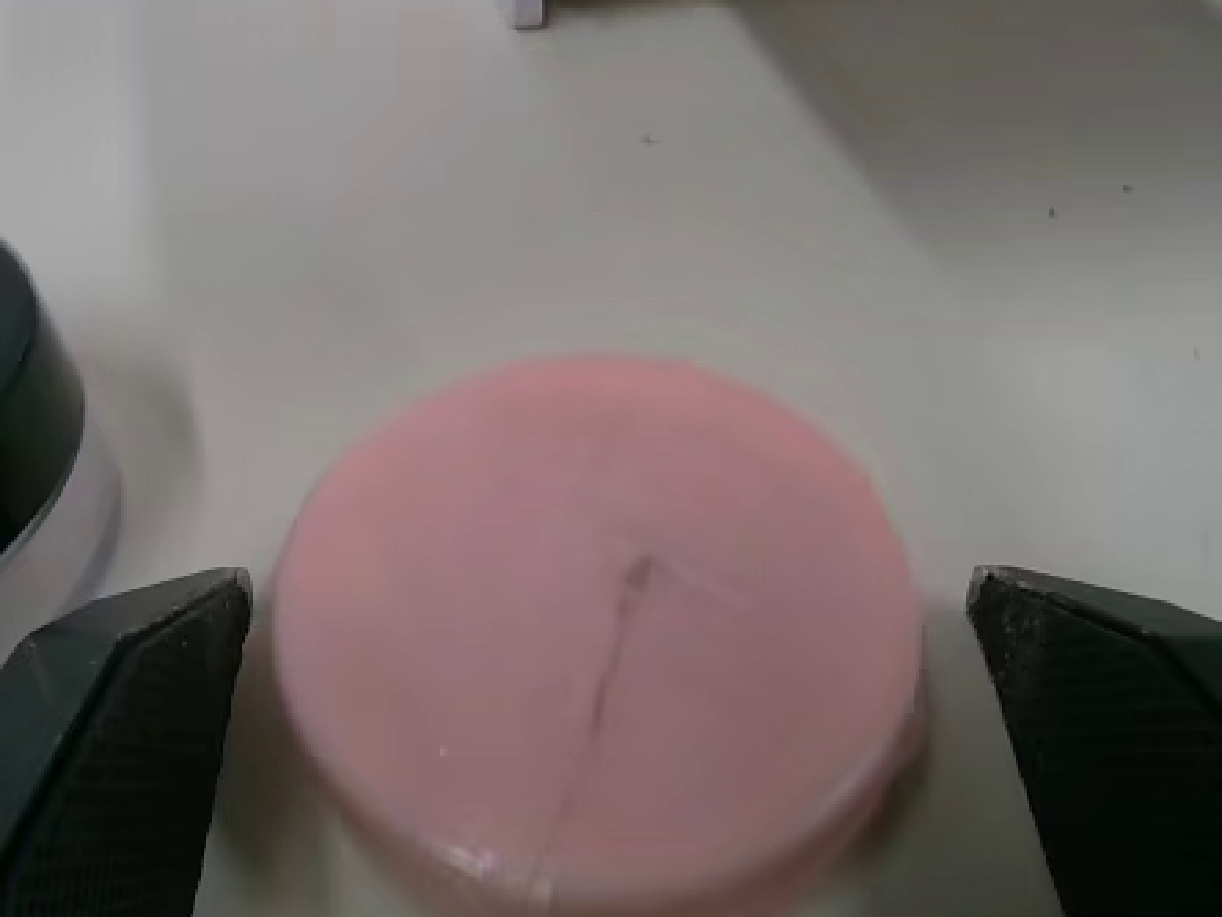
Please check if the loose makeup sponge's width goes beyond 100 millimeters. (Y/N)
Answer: N.
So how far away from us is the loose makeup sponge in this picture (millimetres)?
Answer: 88 millimeters.
